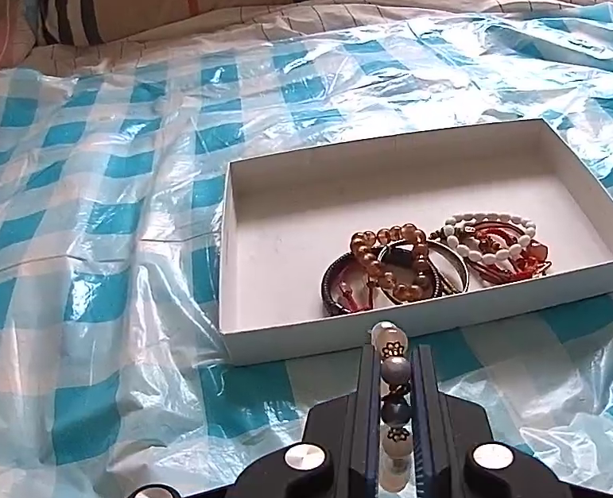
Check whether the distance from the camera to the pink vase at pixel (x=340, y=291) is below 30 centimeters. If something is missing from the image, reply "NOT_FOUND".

NOT_FOUND

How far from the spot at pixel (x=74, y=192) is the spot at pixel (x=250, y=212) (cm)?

Around 20.7 centimeters.

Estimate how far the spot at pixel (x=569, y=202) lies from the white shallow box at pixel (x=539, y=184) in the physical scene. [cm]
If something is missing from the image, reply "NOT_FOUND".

Around 3.3 centimeters.

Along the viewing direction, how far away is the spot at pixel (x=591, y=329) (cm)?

Around 28.0 centimeters.

